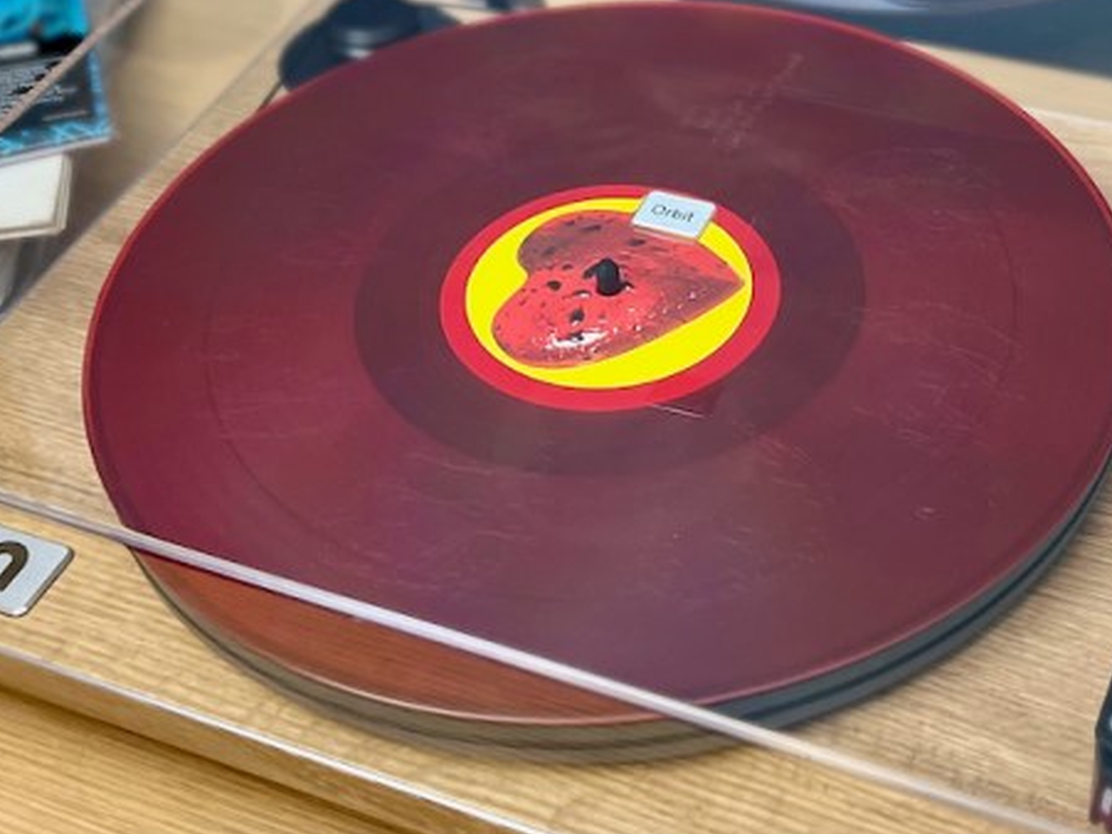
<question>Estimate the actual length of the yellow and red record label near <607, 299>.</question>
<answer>Approx. 3.9 in</answer>
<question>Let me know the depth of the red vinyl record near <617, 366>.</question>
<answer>Approx. 28.1 in</answer>
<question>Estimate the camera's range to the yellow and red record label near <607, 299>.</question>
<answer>Approx. 28.9 in</answer>
